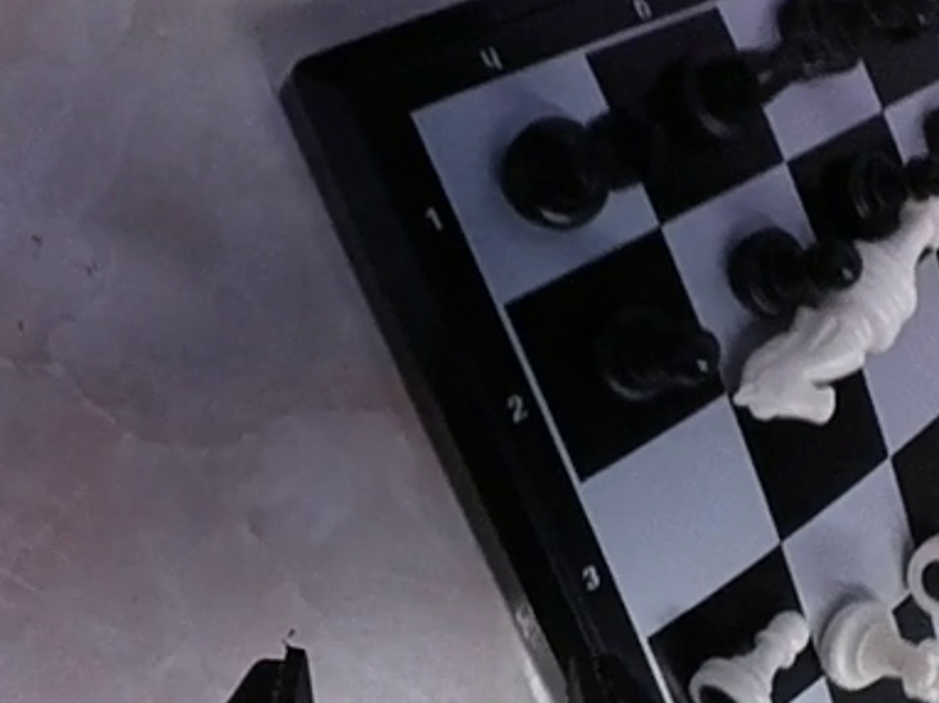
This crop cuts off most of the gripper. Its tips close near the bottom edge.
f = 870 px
lateral/vertical alignment correction for the small white pawn @ (733, 687)
(in millimetres) Answer: right by 51 millimetres; down by 36 millimetres
How far past the fingertips, in the pointing direction, is the board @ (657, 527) (millimetres)? Answer: 42 millimetres
Does the board appear on the right-hand side relative to the gripper? Return a boolean. Answer: true
